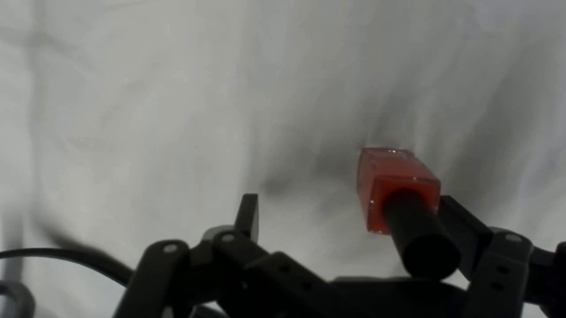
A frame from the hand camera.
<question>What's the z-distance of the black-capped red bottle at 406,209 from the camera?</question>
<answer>about 4.6 inches</answer>
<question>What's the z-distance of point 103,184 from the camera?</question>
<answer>about 7.8 inches</answer>
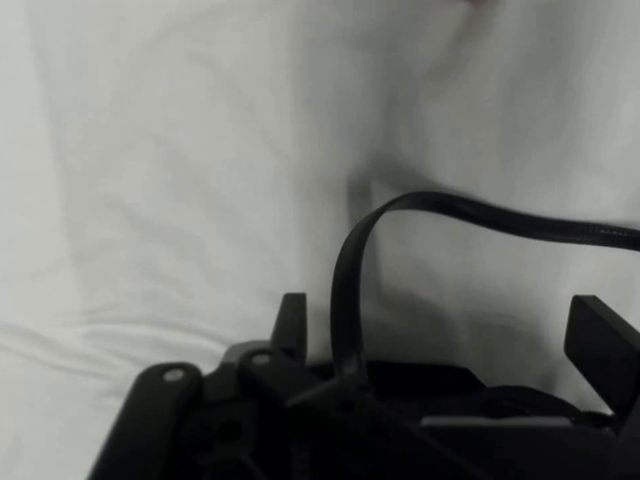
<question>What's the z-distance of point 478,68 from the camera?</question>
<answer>about 11.0 inches</answer>
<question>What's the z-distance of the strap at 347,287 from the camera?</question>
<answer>about 9.1 inches</answer>
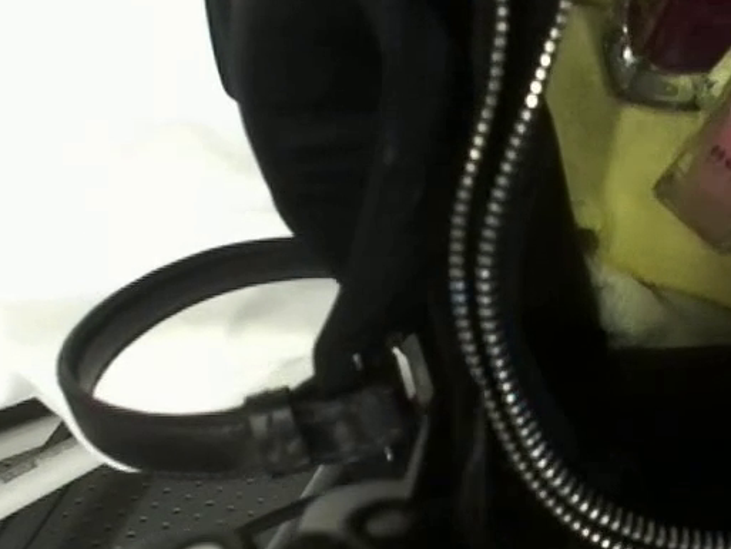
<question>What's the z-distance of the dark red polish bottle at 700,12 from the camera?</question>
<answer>about 9.1 inches</answer>
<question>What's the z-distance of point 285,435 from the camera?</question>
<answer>about 8.1 inches</answer>
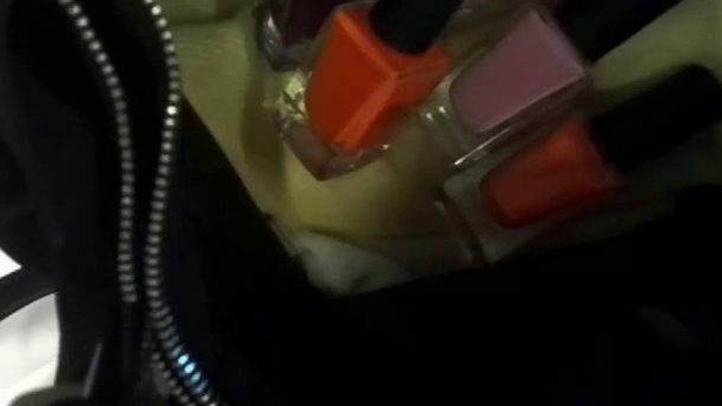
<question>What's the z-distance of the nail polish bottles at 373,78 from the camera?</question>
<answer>about 8.8 inches</answer>
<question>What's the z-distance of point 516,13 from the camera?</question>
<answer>about 9.4 inches</answer>
